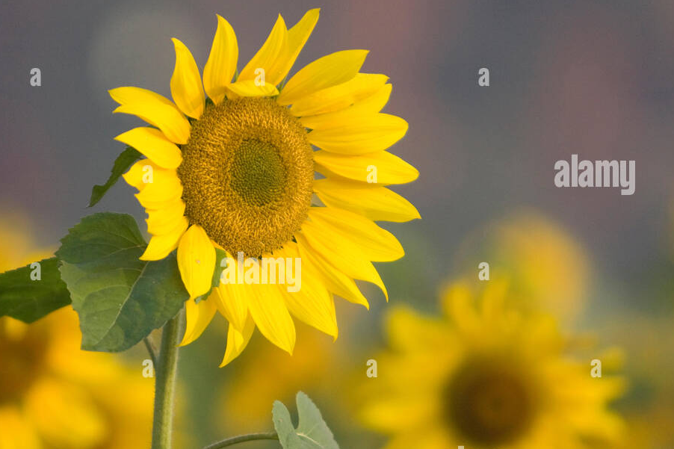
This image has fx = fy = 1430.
> Not the pixel distance, the real one: how far is the yellow sunflower petal at pixel 368,166 from the out-of-focus yellow flower at pixel 25,385?
a. 23.6 inches b. 13.6 inches c. 40.9 inches
b
> Determine the distance from point 456,233 to the sunflower at pixel 270,181.
a. 40.0 inches b. 19.4 inches
b
> What's the range from the camera to the sunflower at pixel 270,181?
a. 19.4 inches b. 28.1 inches c. 58.7 inches d. 40.6 inches
b
> How far from the camera would you say the out-of-focus yellow flower at pixel 25,385 is?
a. 37.9 inches b. 76.4 inches c. 154.1 inches
a
> Tell me how far into the scene the sunflower center disc at pixel 248,175 sits, measured from the camera.
a. 7.6 inches b. 14.5 inches c. 4.0 inches d. 27.7 inches
d
> Which is further off, point 415,280 or point 361,156?
a. point 361,156 b. point 415,280
b
